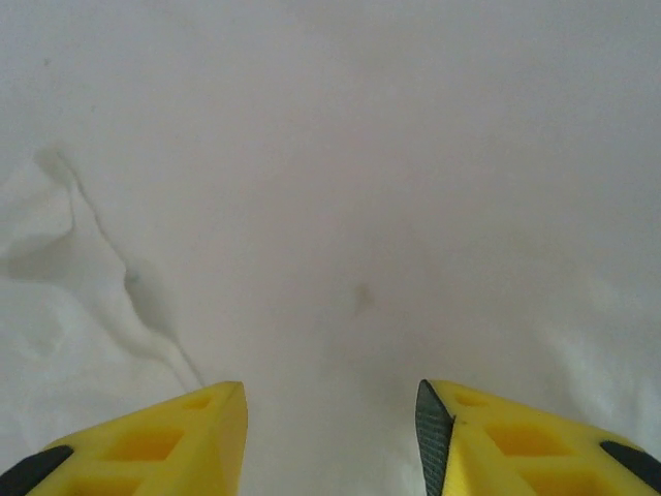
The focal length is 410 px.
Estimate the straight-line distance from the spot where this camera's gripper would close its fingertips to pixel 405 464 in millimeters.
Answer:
39

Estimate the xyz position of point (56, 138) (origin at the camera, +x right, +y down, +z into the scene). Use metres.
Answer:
(-0.131, -0.054, 0.196)

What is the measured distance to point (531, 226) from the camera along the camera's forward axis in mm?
105

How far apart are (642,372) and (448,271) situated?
49mm

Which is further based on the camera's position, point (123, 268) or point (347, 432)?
point (123, 268)

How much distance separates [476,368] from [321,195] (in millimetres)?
68

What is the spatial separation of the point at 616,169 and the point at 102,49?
0.21m

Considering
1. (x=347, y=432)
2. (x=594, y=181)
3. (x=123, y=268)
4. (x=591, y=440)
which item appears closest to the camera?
(x=591, y=440)

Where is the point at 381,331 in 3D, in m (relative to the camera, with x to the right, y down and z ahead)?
(0.016, 0.024, 0.119)

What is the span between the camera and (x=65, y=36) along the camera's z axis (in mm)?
198

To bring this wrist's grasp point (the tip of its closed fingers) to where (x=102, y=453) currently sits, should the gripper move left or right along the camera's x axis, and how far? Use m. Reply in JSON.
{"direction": "left", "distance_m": 0.036}

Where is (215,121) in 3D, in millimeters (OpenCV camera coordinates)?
(-42, -48, 153)

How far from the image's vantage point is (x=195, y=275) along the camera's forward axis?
0.497ft

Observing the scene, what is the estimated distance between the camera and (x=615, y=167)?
9.8 centimetres

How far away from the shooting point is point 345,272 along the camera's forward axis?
0.412ft

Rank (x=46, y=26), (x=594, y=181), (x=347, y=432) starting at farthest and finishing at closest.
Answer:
(x=46, y=26) → (x=347, y=432) → (x=594, y=181)

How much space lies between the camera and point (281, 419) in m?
0.13

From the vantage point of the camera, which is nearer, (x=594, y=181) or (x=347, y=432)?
(x=594, y=181)

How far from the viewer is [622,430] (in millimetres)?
93

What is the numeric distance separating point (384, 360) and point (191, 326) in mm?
74

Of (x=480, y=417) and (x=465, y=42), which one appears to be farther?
(x=465, y=42)

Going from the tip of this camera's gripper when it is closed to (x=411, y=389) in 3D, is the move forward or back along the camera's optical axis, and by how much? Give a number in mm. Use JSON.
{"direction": "forward", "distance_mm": 22}

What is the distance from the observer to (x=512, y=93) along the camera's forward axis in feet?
0.36

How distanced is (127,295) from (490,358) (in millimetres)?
139

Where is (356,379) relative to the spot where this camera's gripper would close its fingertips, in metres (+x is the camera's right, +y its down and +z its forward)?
(0.008, 0.004, 0.029)

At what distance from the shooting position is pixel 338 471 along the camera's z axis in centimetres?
12.2

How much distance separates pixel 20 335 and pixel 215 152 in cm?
14.2
